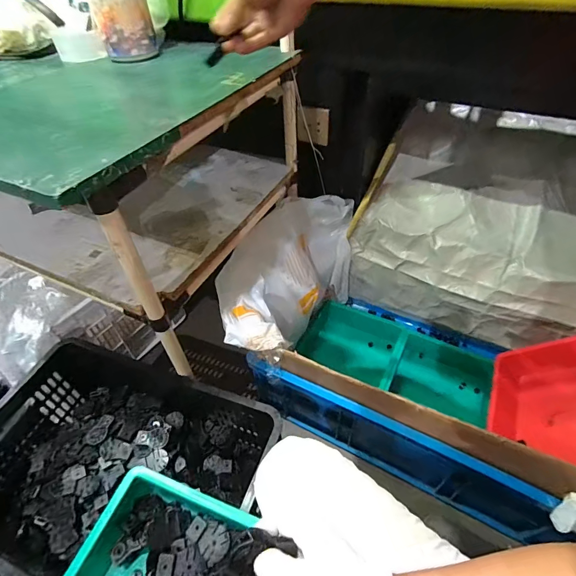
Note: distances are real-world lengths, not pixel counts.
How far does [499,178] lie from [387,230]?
302 millimetres

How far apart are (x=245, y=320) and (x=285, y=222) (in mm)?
293

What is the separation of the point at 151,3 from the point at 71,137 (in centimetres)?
47.8

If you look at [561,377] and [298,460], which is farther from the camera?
[561,377]

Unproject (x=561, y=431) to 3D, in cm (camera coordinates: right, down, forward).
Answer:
(57.7, 30.2, 73.3)

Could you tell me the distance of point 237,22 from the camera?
0.402 m

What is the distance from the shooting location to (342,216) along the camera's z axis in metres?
0.956

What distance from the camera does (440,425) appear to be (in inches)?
24.81

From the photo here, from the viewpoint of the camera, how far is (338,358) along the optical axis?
3.549ft

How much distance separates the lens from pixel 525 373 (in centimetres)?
86.4

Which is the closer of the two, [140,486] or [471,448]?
[140,486]

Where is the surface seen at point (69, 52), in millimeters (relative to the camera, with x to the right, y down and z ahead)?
(-431, -466, 687)

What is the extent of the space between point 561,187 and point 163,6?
1009mm

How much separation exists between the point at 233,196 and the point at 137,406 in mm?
516

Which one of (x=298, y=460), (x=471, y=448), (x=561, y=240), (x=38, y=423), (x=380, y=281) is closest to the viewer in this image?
(x=298, y=460)

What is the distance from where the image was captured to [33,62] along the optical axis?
2.290 feet

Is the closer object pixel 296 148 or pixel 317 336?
pixel 296 148

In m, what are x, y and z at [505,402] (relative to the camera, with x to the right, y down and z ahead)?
(0.527, 0.277, 0.844)

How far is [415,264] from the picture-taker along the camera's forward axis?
0.960 m

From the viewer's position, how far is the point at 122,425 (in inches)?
29.23

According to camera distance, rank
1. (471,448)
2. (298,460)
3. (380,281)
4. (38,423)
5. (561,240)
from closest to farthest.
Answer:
(298,460)
(471,448)
(38,423)
(561,240)
(380,281)

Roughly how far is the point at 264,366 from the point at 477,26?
1.124 m

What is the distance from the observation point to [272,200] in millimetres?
801
